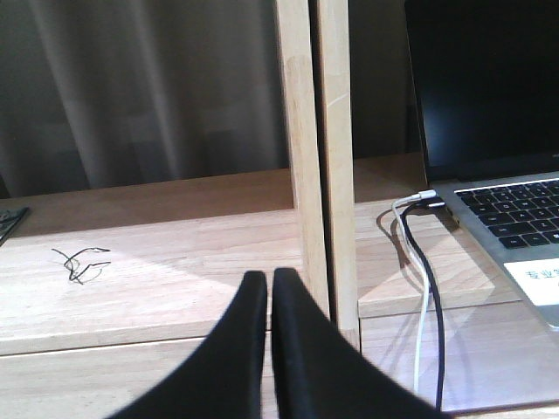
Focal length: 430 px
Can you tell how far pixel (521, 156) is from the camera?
The depth is 50.2 cm.
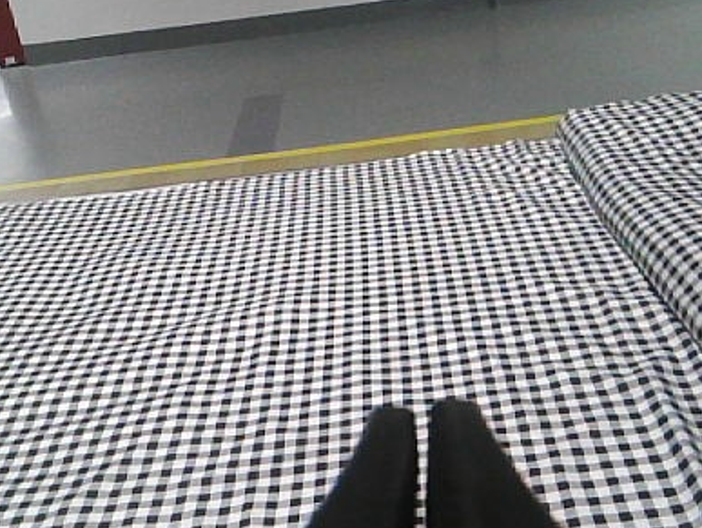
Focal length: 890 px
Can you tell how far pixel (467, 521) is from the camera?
The depth is 8.6 cm.
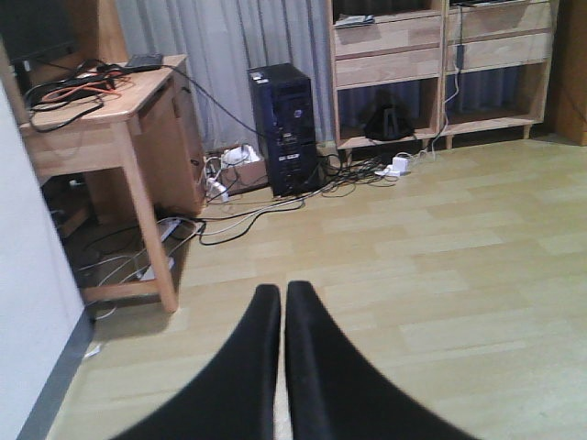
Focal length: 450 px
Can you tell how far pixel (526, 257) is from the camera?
The depth is 167.2 cm.
